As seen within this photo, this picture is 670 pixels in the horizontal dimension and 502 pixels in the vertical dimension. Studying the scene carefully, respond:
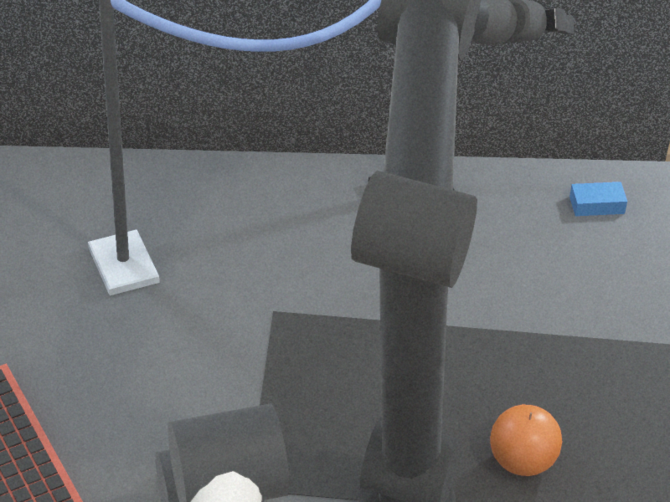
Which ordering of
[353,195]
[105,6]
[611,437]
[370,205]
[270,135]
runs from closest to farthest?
[370,205], [105,6], [611,437], [353,195], [270,135]

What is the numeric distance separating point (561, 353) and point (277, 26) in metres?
0.59

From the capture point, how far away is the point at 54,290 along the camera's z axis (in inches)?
83.30

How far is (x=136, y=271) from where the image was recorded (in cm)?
212.3

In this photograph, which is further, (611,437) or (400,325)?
(611,437)

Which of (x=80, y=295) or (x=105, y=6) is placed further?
(x=80, y=295)

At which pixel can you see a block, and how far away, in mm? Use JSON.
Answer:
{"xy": [598, 198], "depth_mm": 2238}

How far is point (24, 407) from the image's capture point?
1.96 metres

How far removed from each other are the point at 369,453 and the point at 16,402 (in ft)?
1.42

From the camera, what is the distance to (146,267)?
2.13 metres

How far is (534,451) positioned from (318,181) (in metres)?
0.55

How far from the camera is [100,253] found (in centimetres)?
214.4

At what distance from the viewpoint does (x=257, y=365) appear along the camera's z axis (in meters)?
2.04

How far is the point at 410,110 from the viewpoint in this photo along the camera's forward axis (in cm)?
157.1

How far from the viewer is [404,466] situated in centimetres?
177.0

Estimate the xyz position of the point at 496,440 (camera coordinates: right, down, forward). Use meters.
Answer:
(0.177, 0.209, 1.910)

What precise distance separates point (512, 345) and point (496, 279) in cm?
11.2

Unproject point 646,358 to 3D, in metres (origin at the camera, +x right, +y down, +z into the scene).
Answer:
(0.371, 0.128, 2.072)
